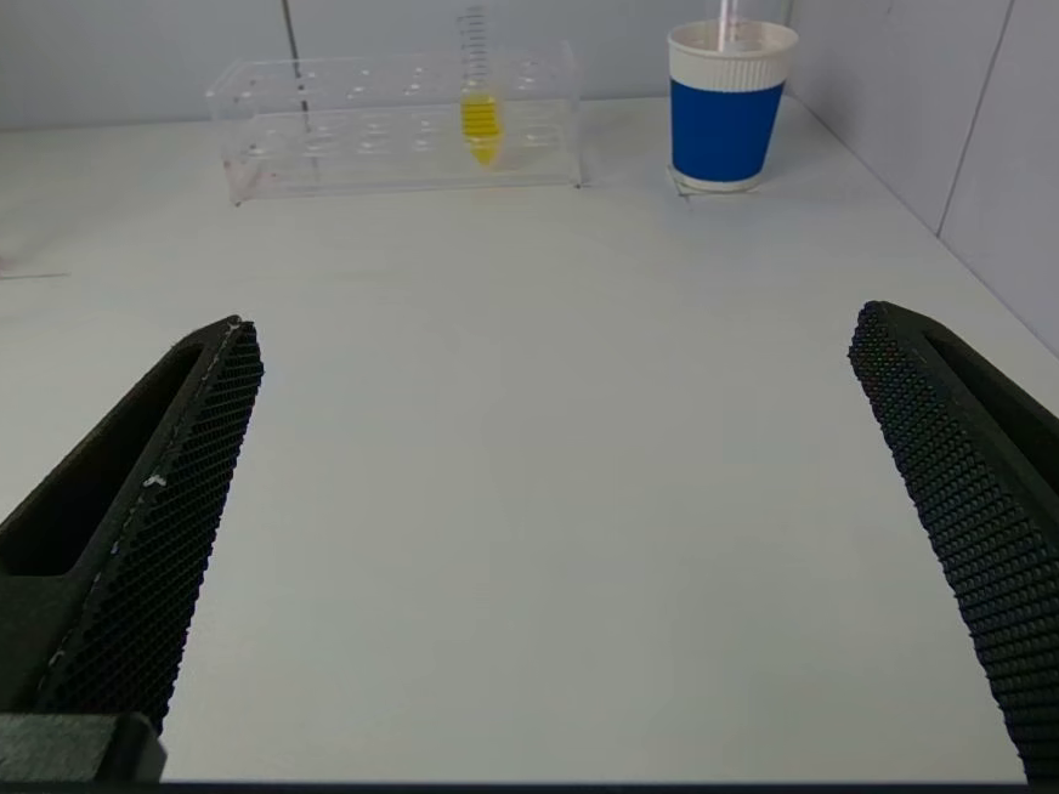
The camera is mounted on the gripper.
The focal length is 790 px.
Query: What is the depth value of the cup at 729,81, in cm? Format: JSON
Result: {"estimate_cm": 46.0}
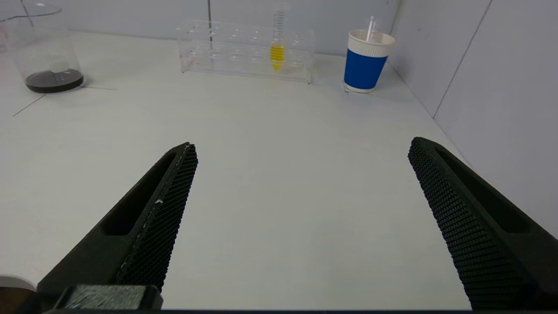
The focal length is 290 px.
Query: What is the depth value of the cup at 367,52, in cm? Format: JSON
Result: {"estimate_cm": 45.7}
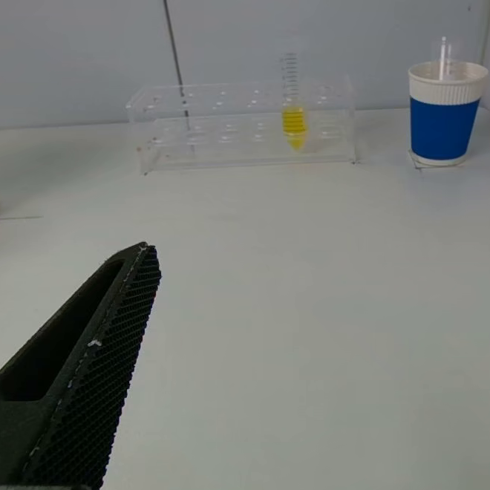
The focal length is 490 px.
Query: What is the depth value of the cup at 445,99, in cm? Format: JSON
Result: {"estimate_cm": 46.0}
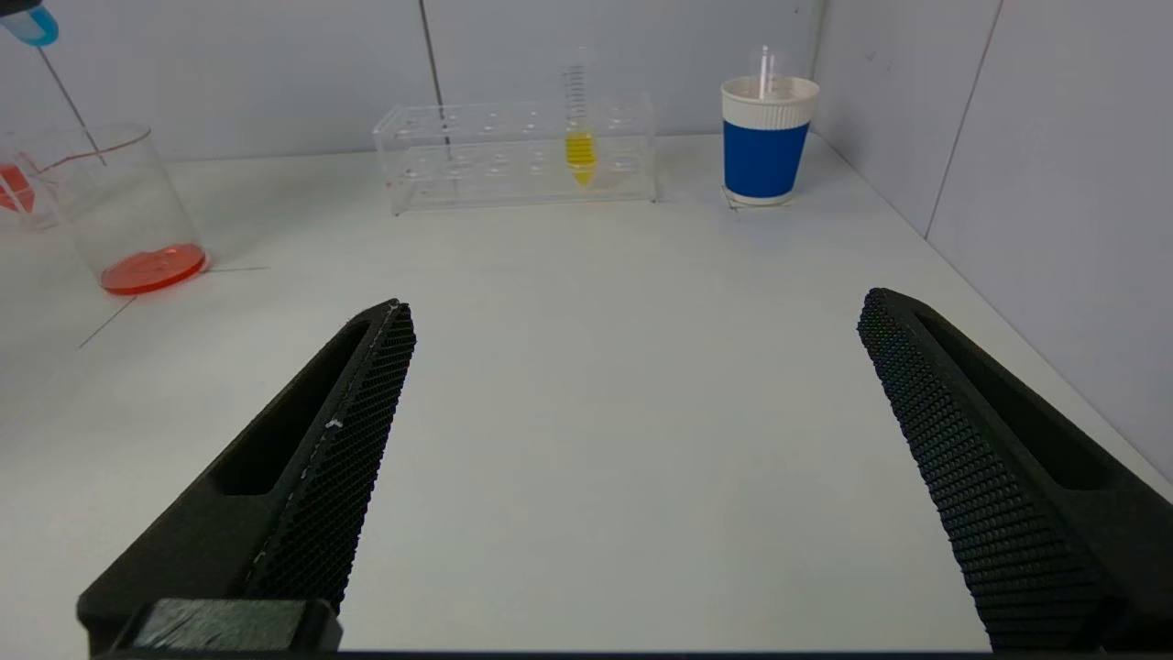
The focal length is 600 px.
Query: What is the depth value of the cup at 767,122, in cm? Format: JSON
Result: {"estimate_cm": 46.0}
